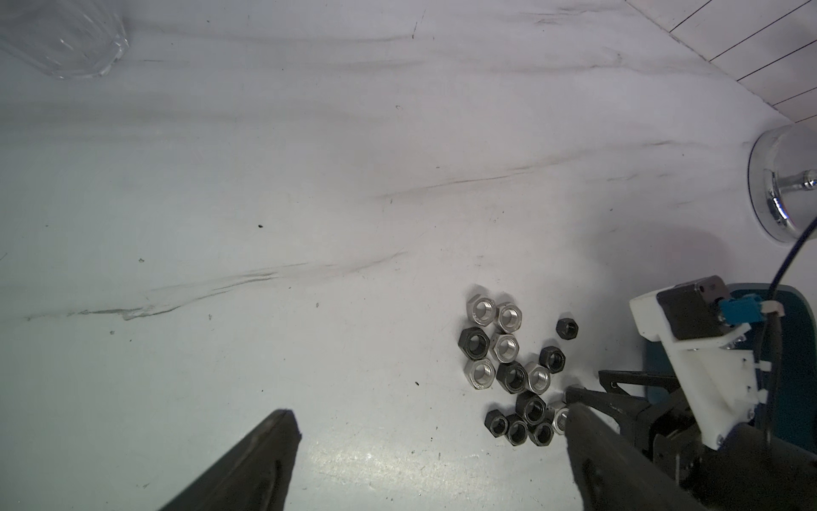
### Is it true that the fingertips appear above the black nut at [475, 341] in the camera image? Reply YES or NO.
NO

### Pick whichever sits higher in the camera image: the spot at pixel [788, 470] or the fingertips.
the fingertips

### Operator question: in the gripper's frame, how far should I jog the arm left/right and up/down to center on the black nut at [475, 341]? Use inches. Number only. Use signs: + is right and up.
(+2.0, -3.6)

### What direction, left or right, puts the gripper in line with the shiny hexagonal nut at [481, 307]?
right

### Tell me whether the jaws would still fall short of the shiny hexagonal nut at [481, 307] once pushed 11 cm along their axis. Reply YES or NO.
YES

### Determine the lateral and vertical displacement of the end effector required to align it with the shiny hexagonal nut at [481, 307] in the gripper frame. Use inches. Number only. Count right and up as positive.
(+2.2, -2.7)

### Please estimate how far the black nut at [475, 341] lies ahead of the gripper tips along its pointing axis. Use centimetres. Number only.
13.3

